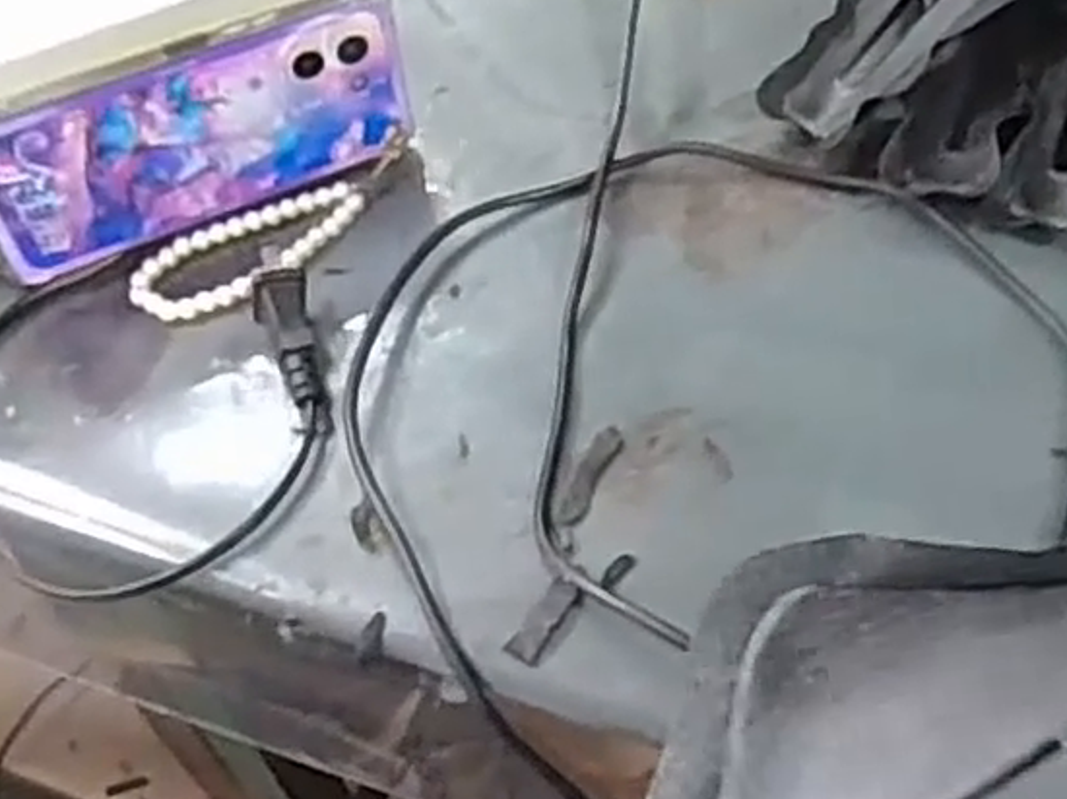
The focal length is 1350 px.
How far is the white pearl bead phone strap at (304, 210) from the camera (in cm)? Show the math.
Endpoints: (129, 304), (366, 205)
Actual size ≈ 10.0 cm
Apparent size = √((366 − 129)² + (304 − 205)²) = 257 px
Depth = focal length × actual size ÷ apparent size = 1350 × 10.0 ÷ 257 = 52.5 cm
